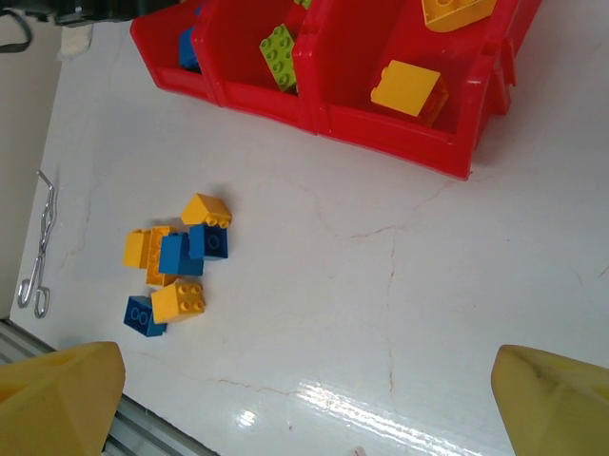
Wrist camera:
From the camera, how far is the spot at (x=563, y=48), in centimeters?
~23.6 centimeters.
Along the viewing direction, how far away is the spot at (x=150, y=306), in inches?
~15.6 inches.
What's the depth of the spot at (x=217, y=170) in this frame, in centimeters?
~39.8 centimeters.
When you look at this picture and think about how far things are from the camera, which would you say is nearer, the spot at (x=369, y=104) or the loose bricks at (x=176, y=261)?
The spot at (x=369, y=104).
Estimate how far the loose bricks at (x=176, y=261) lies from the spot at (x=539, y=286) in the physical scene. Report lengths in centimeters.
~30.1 centimeters.
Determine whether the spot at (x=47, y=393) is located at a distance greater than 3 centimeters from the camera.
Yes.
